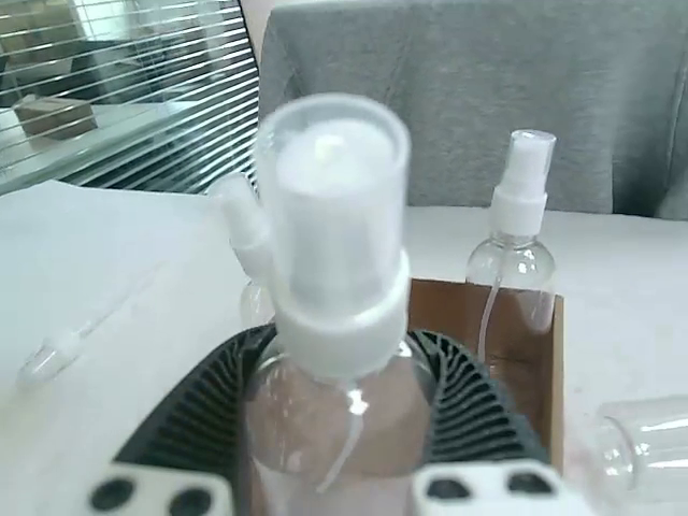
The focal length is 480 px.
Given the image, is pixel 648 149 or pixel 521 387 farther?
pixel 648 149

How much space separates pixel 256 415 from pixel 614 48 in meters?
0.455

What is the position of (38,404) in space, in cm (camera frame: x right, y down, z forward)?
(-22.3, 10.4, 34.4)

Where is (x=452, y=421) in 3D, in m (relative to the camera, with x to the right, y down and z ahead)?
(0.019, 0.031, 0.091)

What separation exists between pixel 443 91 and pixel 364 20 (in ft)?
0.334

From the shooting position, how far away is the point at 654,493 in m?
0.258

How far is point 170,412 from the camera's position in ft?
0.297

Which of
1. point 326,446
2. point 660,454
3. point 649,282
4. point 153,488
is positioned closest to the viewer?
point 153,488

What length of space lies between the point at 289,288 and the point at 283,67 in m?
0.489

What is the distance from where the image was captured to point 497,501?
0.073 meters

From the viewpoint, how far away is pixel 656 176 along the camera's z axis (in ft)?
1.589

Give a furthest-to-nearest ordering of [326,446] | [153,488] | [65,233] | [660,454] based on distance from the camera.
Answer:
[65,233]
[660,454]
[326,446]
[153,488]

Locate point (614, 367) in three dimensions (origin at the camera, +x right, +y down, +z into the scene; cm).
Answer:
(18.2, 7.5, 33.7)

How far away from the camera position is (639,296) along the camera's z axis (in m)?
0.398

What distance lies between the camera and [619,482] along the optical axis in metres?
0.265

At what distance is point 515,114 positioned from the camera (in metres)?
0.471

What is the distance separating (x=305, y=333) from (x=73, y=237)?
0.563m

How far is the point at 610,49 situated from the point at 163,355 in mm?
450

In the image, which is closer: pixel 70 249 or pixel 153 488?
pixel 153 488

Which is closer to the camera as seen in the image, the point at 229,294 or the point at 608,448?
the point at 608,448

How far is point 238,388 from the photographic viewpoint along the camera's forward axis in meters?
0.103

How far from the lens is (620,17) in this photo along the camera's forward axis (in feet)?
1.330
